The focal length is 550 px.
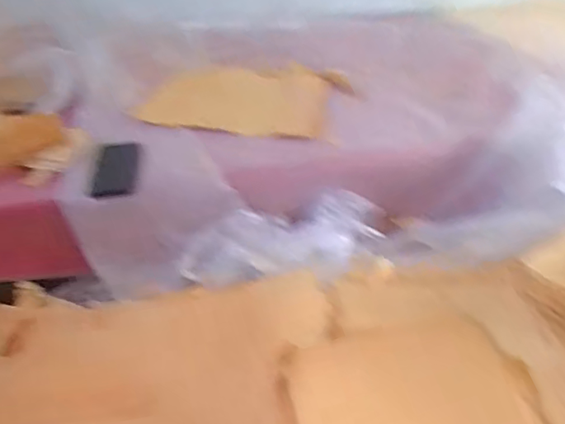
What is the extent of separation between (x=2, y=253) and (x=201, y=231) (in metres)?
0.36

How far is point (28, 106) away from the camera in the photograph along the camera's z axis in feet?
3.94

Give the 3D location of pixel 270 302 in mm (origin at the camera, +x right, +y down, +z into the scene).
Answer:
(-19, 137, 837)

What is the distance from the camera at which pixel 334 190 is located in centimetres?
104.5

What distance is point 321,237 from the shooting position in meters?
0.94

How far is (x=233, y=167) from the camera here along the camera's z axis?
3.430 feet

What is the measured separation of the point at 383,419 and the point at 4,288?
695mm

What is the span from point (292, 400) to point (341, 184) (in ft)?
1.49

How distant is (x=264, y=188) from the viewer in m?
1.04

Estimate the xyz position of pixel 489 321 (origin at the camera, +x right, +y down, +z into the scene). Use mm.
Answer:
(297, 157, 790)

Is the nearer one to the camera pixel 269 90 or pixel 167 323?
pixel 167 323

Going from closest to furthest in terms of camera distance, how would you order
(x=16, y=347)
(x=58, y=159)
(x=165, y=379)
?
(x=165, y=379)
(x=16, y=347)
(x=58, y=159)

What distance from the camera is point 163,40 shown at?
128.3cm

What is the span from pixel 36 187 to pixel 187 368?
0.42 meters

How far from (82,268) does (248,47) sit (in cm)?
66.1

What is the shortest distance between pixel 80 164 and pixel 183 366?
0.42 metres

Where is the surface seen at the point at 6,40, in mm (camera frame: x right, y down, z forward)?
(-569, -353, 1135)

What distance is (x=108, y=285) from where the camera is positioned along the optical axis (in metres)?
1.01

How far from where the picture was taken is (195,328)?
847 millimetres

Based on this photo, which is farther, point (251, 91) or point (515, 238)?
point (251, 91)

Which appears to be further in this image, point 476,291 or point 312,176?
point 312,176

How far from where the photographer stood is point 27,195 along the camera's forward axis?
0.94 m

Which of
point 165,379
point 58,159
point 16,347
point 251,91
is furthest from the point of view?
point 251,91
